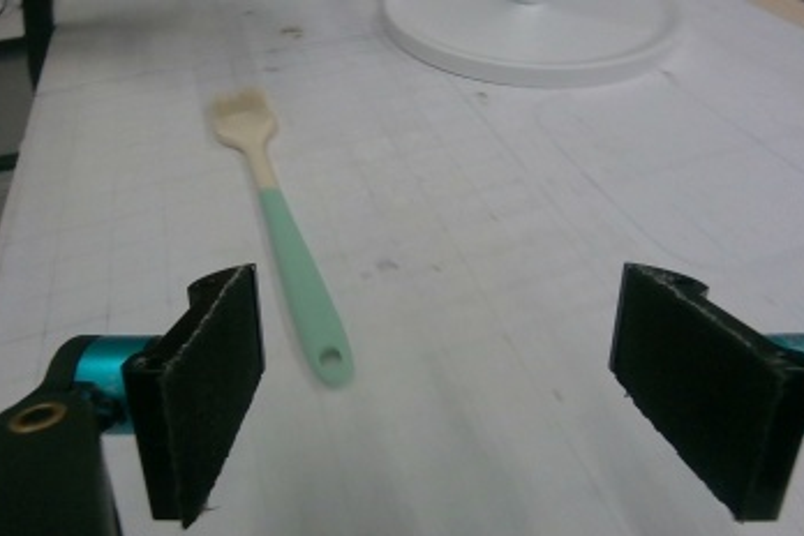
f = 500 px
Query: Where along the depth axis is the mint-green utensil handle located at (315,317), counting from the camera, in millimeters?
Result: 192 mm
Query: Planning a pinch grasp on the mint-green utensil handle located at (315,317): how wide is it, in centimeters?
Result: 1.6 cm
